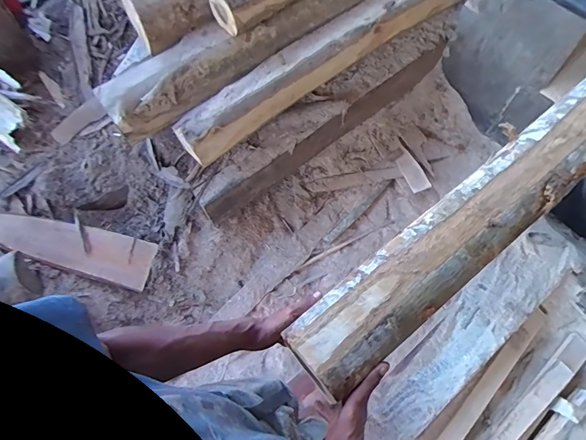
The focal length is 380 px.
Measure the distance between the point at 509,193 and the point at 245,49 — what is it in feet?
3.30

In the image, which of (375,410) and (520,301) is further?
(520,301)

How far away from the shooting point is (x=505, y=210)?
638 mm

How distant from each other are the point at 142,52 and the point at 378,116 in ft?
3.32

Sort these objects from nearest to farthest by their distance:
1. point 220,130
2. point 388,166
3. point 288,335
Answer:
1. point 288,335
2. point 220,130
3. point 388,166

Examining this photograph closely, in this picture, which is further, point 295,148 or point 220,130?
point 295,148

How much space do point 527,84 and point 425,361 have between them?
111.5 cm

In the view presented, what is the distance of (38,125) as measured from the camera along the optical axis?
1461 millimetres

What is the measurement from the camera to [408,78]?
1.68 meters

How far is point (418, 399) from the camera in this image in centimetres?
135.3

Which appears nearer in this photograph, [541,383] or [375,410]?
[375,410]

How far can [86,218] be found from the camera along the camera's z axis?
147.0 centimetres

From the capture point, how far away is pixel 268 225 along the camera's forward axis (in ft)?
5.37

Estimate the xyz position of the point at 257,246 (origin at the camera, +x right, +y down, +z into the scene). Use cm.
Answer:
(-15.0, 10.8, 160.4)

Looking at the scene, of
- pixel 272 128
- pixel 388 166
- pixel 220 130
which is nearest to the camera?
pixel 220 130

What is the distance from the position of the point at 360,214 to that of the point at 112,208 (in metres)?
1.01

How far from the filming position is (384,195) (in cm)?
169.5

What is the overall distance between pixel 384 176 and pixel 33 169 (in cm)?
139.4

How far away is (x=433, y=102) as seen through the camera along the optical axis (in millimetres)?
1801

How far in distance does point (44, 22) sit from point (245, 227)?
1178mm

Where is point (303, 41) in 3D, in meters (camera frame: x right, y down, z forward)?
(0.038, -0.626, 1.350)

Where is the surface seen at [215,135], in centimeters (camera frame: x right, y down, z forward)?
(-25.7, -28.3, 127.8)

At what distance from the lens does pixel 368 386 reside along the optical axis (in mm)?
546
